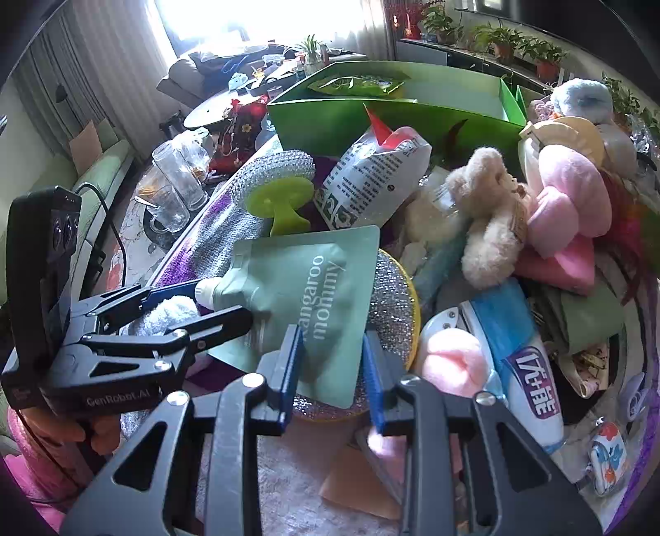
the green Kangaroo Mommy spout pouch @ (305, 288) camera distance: 13 cm
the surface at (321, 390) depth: 11 cm
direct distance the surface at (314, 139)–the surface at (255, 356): 23 cm
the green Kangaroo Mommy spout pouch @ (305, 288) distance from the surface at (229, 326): 5 cm
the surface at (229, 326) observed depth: 13 cm
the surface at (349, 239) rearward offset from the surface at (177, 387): 5 cm
